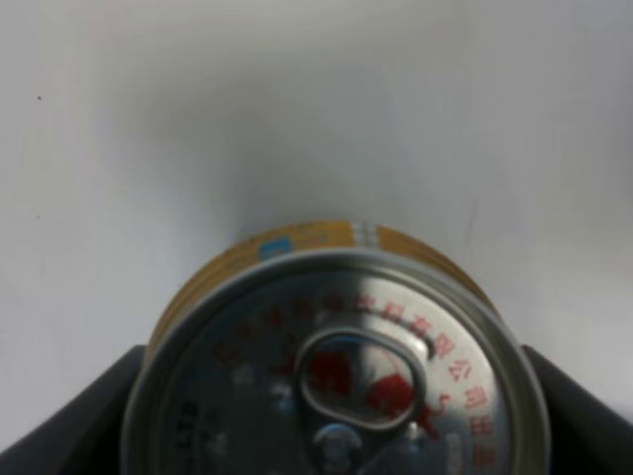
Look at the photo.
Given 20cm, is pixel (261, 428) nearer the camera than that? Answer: yes
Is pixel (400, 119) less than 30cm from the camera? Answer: yes
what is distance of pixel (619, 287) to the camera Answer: That's 16.4cm.
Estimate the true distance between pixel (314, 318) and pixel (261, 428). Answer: Approximately 1.9cm.
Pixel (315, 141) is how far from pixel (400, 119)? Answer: Estimated: 2.4cm.
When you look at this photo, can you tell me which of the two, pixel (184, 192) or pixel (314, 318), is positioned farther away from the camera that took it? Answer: Pixel (184, 192) is more distant.
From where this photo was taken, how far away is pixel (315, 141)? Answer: Pixel (315, 141) sits about 16.2cm away.
